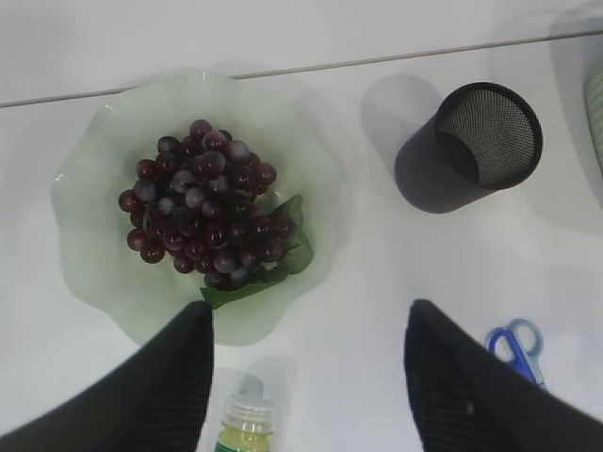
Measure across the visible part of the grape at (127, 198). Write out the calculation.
Actual size: about 1.8 cm
Edge pixels: (123, 191), (134, 211)
Apparent size = sqrt((134 - 123)^2 + (211 - 191)^2) = 23 px
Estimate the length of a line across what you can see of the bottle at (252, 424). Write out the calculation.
Actual size: about 3.7 cm
Edge pixels: (223, 422), (272, 426)
Apparent size = sqrt((272 - 223)^2 + (426 - 422)^2) = 49 px
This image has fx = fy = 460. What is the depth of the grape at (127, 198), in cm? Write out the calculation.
Distance from the camera = focal length * actual size / apparent size = 460 * 1.8 / 23 = 36.0 cm
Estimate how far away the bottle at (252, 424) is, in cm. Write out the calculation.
Distance from the camera = focal length * actual size / apparent size = 460 * 3.7 / 49 = 34.7 cm
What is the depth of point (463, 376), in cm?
8.4
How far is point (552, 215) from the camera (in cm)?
44.8
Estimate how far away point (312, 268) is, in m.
0.366
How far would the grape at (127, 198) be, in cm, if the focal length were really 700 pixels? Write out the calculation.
Distance from the camera = focal length * actual size / apparent size = 700 * 1.8 / 23 = 54.8 cm
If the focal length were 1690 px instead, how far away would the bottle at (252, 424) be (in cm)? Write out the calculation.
Distance from the camera = focal length * actual size / apparent size = 1690 * 3.7 / 49 = 127.6 cm
